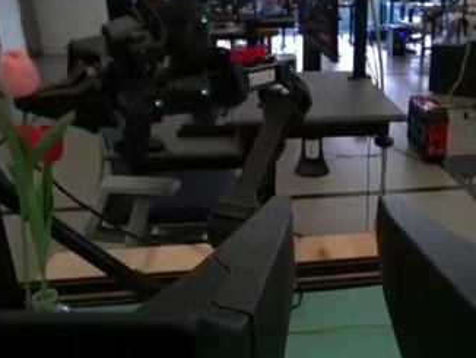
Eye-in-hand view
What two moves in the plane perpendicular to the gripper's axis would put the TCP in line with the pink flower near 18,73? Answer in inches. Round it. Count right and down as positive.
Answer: (-11, 2)
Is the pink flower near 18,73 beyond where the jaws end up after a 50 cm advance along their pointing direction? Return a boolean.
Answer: false
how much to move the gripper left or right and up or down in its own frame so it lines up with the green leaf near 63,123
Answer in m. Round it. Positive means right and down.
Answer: (-0.24, 0.10)
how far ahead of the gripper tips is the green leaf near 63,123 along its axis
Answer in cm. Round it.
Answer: 35
